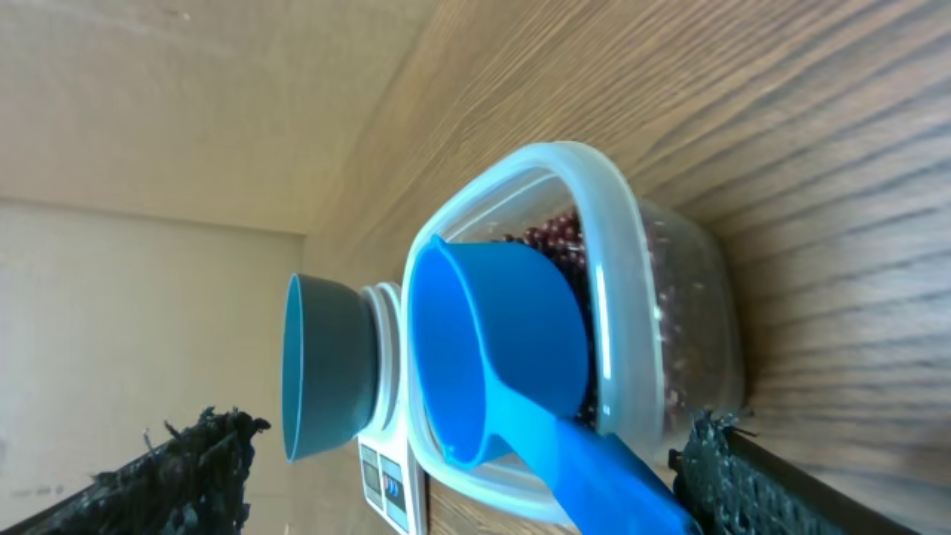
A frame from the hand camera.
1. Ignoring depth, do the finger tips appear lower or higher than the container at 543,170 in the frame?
In the frame, the finger tips appear lower than the container at 543,170.
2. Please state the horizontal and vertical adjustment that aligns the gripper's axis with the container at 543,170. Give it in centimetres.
Shift 2.2 cm to the right and 3.5 cm up.
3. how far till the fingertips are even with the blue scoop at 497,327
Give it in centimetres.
About 6.0 cm along the axis.
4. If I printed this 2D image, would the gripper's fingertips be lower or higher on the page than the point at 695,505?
The gripper's fingertips are higher in the 2D image.
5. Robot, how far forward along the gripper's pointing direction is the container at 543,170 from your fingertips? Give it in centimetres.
7.9 cm from the fingertips.
